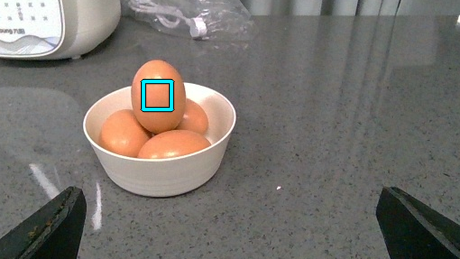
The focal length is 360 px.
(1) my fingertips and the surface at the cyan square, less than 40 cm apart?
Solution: yes
